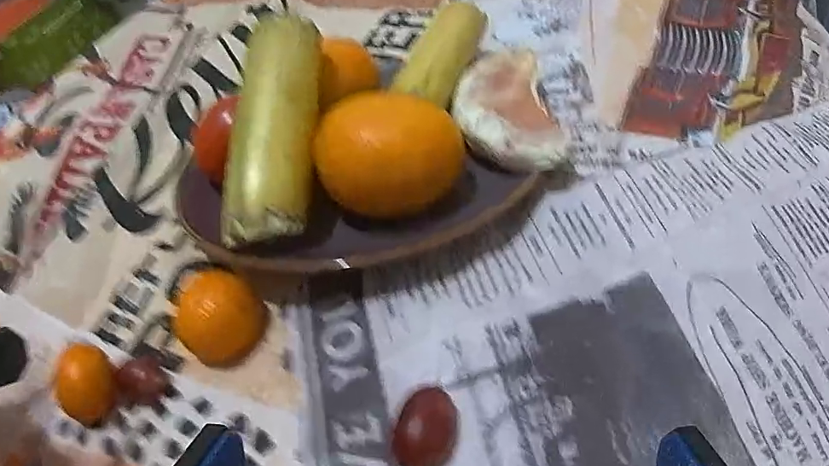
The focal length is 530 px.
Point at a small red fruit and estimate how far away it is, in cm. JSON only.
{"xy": [425, 420], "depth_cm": 16.3}
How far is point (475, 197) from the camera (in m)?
0.226
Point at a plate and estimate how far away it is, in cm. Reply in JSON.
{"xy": [379, 230], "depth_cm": 22.5}
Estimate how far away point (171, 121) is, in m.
0.323
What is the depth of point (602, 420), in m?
0.169
